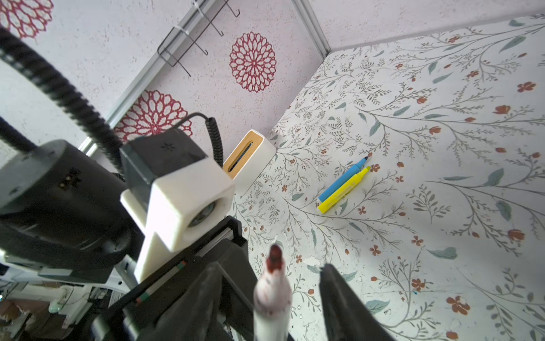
### By how much does the camera's distance to the spot at [64, 302] exceed its distance to the spot at [467, 286]? (in cm) Just the number.
71.1

### Estimate, in the real 3D scene, the distance from the spot at [80, 307] to the spot at [89, 131]. (in cm) Just the number.
134.7

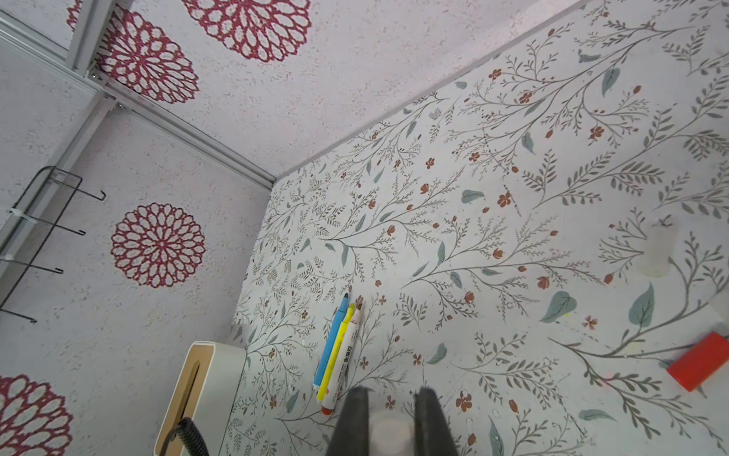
### By how much does the camera's distance to the spot at [31, 358] exceed its distance to the spot at [420, 363]? (in cm) Just the number.
22.7

### Estimate, in the real 3D scene, the distance from the spot at [374, 12] to the spot at [405, 289]. (in cm) Just the number.
38.9

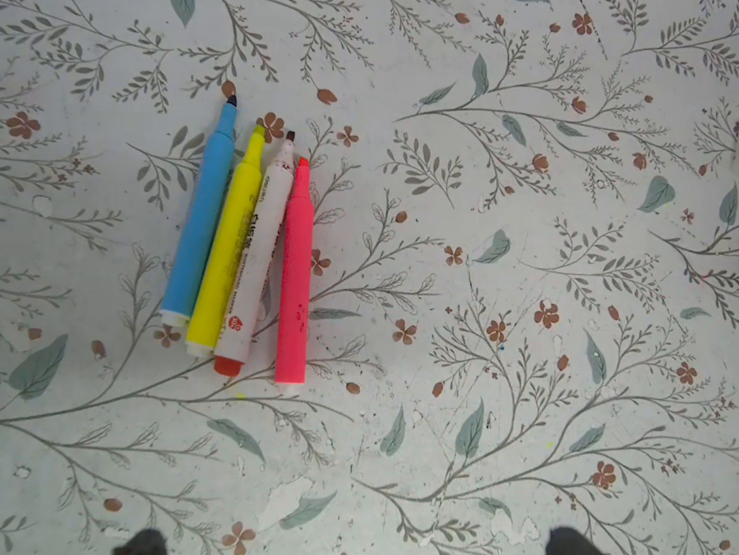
### By how much does the camera's distance to the spot at [108, 11] exceed its distance to the spot at [77, 432]? (in cm) Just the number.
4.7

### Estimate, in the real 3D scene, the distance from the spot at [696, 43] to the spot at [177, 423]. (in cm) Just the number.
43.6

